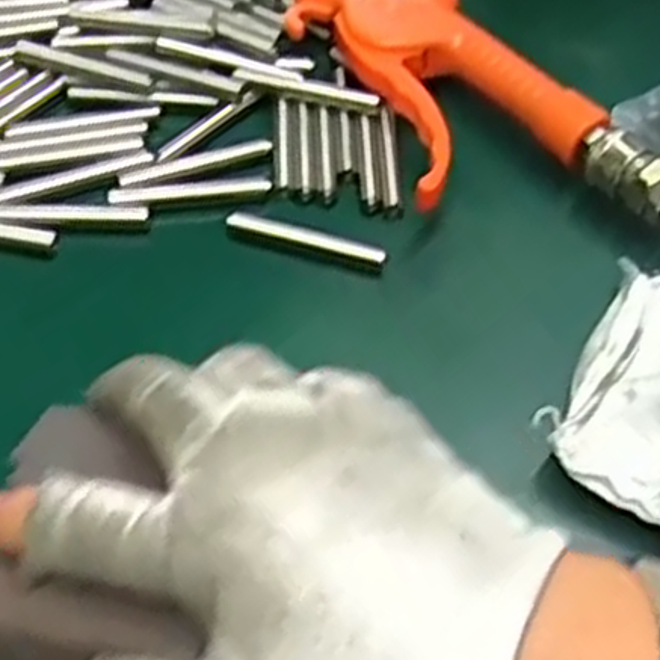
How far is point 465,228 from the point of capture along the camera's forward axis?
1.345 ft

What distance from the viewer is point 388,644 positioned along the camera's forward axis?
9.00 inches

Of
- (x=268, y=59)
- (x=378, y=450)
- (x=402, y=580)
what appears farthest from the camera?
(x=268, y=59)

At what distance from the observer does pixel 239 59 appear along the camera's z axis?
0.443 metres

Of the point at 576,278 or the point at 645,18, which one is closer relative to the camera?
the point at 576,278

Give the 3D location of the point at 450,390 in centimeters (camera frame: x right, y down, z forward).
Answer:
(4.3, 2.1, 39.2)

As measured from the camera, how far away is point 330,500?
0.806ft

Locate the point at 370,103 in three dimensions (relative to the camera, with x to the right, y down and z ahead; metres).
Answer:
(0.016, -0.087, 0.429)

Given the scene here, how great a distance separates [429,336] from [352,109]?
3.87 inches

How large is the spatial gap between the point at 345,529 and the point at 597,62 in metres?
0.356

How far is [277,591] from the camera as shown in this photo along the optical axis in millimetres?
235

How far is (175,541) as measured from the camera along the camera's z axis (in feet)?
0.802

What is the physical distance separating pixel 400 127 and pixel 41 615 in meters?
0.237

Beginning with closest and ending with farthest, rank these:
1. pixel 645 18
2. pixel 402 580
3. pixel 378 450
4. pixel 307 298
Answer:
pixel 402 580 < pixel 378 450 < pixel 307 298 < pixel 645 18

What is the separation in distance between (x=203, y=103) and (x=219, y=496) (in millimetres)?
229

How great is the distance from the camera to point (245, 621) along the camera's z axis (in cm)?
23.4

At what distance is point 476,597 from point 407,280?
0.183 metres

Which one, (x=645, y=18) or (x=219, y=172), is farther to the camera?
(x=645, y=18)

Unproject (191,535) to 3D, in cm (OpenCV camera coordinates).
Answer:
(-3.0, 4.5, 24.4)

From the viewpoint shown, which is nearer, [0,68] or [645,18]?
[0,68]

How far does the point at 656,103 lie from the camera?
0.434 m

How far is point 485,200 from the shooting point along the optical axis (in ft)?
1.362

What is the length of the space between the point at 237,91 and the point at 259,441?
0.701ft
